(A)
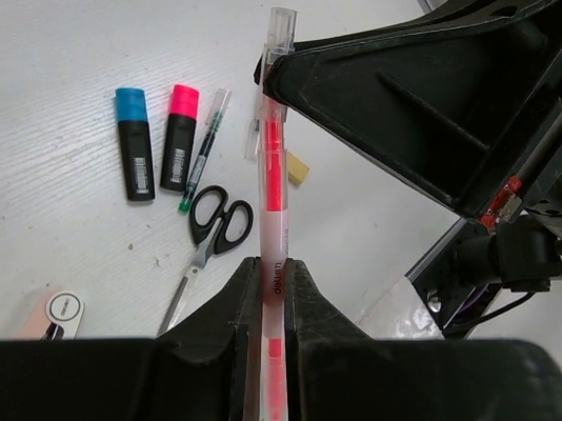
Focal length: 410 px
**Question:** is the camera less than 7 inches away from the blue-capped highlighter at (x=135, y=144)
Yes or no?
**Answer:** no

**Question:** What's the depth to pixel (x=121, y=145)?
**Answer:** I'd estimate 14.9 inches.

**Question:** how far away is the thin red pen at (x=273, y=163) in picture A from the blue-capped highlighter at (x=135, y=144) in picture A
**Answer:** It comes to 11.2 inches.

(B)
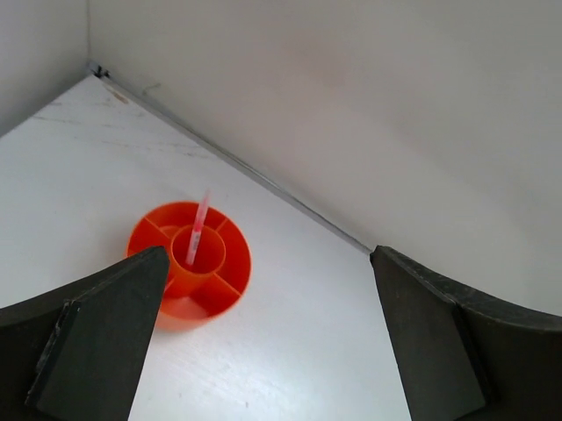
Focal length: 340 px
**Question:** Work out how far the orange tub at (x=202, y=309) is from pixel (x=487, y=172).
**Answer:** ~17.4 inches

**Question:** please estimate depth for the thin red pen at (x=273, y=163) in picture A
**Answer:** About 5.0 inches from the camera.

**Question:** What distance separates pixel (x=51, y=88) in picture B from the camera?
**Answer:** About 20.6 inches.

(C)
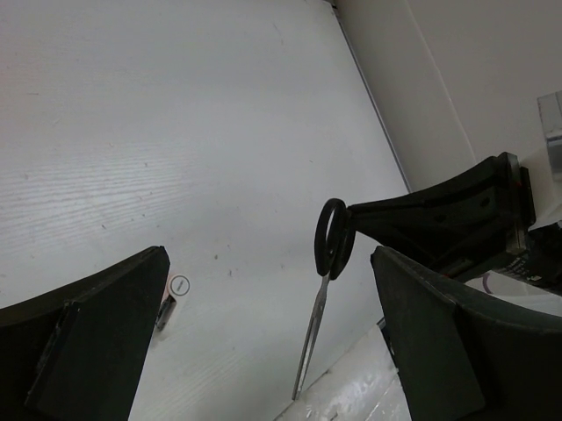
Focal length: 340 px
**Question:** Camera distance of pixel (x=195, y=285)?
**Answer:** Its depth is about 15.4 inches.

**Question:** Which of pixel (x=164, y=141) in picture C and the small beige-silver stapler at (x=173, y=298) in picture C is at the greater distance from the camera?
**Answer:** That would be pixel (x=164, y=141) in picture C.

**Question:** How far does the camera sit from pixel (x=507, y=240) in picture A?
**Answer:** The camera is 18.0 inches from pixel (x=507, y=240) in picture A.

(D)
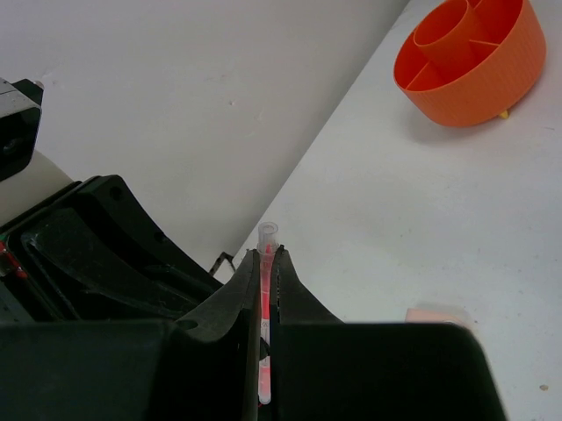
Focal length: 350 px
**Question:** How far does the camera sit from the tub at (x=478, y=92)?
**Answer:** I'd estimate 14.4 inches.

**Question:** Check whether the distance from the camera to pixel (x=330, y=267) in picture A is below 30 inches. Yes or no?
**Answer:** yes

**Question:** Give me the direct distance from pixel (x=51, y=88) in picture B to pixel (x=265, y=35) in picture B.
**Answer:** Roughly 13.5 inches.

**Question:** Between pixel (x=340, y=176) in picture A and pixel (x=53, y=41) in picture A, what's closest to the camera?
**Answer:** Pixel (x=53, y=41) in picture A is nearer.

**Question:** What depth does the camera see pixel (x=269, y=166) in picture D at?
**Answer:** It's about 28.6 inches away.

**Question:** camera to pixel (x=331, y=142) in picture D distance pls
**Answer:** Its depth is about 25.8 inches.

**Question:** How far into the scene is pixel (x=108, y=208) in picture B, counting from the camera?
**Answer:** 18.7 inches.

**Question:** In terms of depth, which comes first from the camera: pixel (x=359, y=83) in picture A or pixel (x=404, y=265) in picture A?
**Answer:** Should be pixel (x=359, y=83) in picture A.

